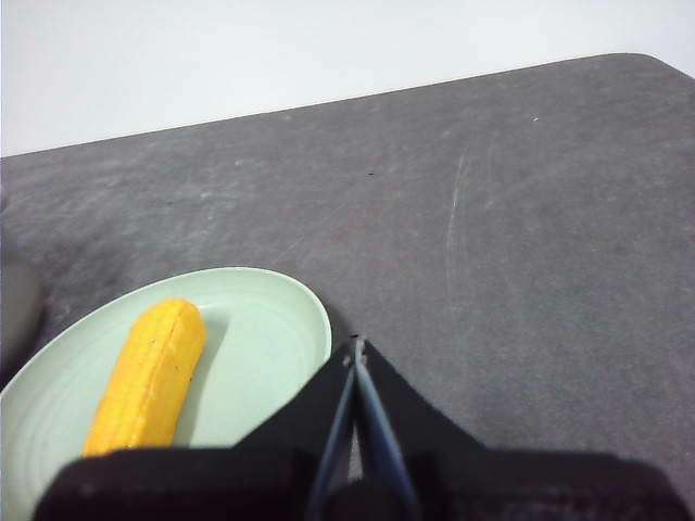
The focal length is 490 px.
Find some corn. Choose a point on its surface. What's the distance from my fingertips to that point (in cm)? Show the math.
Where the fingertips would meet: pixel (355, 353), depth: about 13.4 cm
Corn: pixel (138, 409), depth: about 24.2 cm
Ahead = object depth - fingertip depth = 24.2 - 13.4 = 10.8 cm
Right of the fingertips: about -10.7 cm
Down from the fingertips: about 4.8 cm
Straight-line distance = sqrt(ahead^2 + right^2 + down^2) = sqrt(10.8^2 + (-10.7)^2 + 4.8^2) = 15.9 cm
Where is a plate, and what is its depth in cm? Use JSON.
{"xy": [268, 328], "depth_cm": 32.4}
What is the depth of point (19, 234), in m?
0.540
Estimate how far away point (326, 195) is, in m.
0.486
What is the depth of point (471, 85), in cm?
69.4
